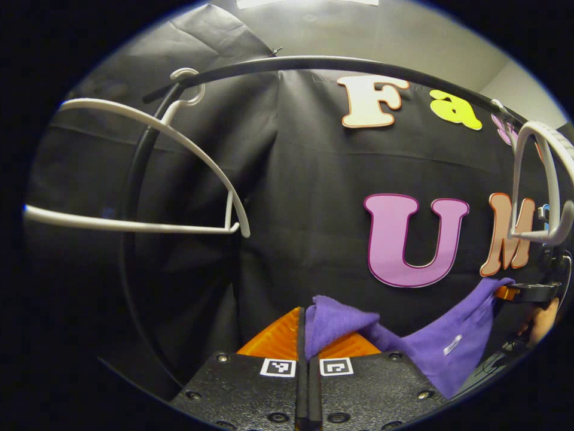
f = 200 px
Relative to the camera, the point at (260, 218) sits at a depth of 51 cm.
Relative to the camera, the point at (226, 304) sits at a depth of 46 cm.
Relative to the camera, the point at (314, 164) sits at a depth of 51 cm.
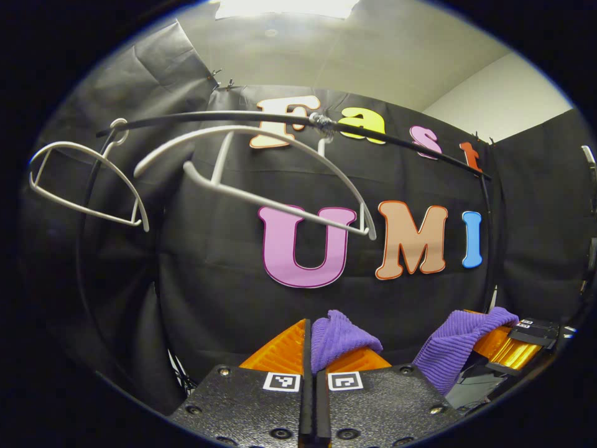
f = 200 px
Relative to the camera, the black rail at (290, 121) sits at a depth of 25 cm.
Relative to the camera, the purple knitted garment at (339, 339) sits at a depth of 10 cm.
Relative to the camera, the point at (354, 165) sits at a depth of 63 cm.
